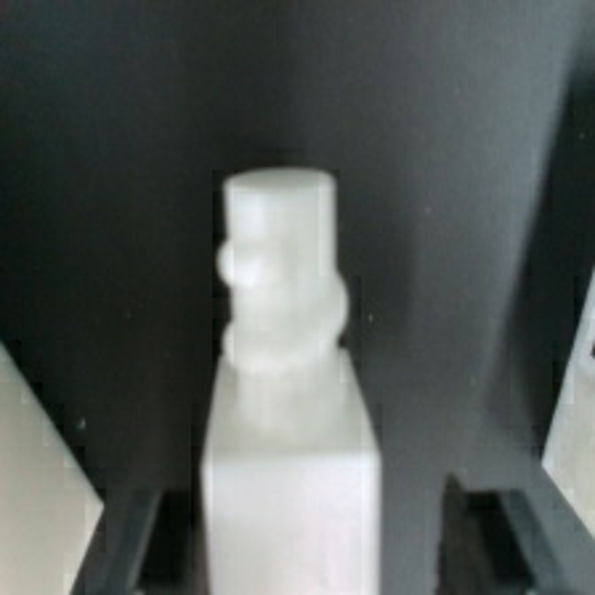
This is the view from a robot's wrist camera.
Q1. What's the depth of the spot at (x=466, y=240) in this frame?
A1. 4.0 in

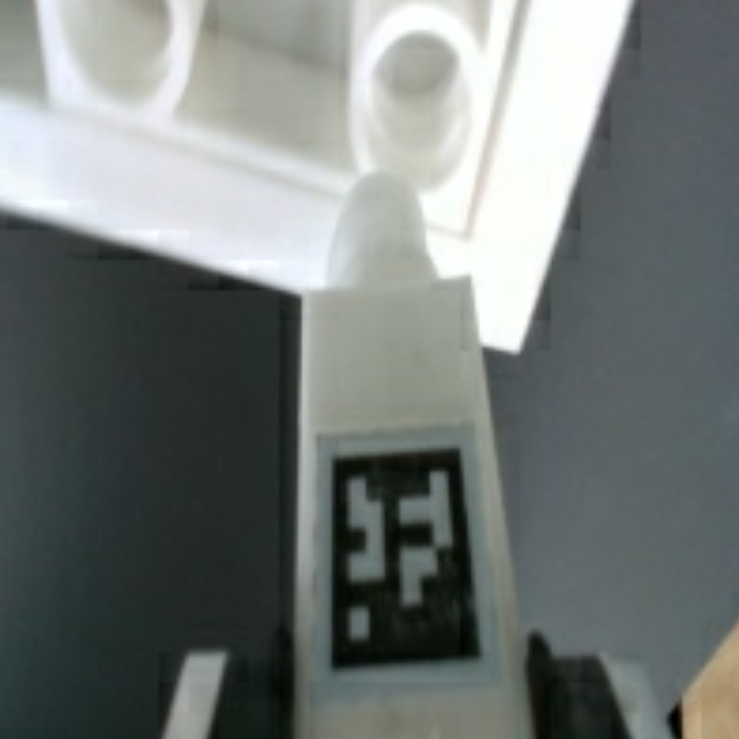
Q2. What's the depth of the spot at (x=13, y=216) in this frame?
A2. 7.4 in

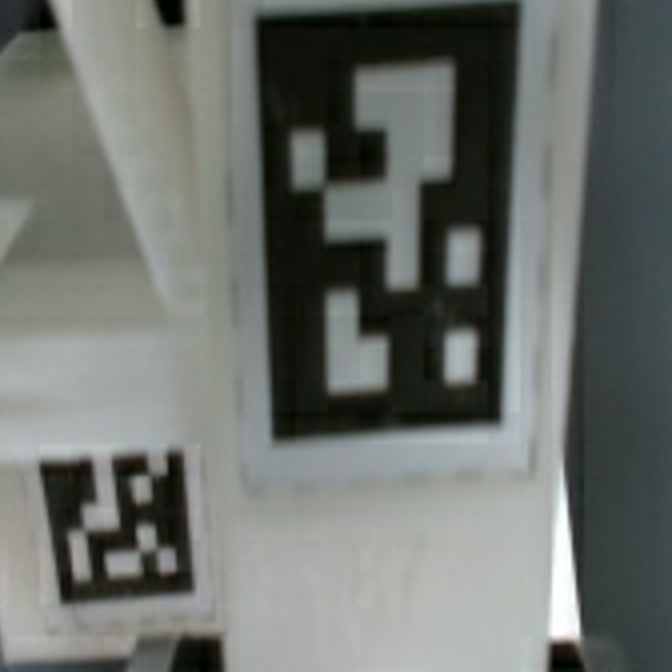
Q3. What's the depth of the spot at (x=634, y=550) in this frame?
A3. 8.7 in

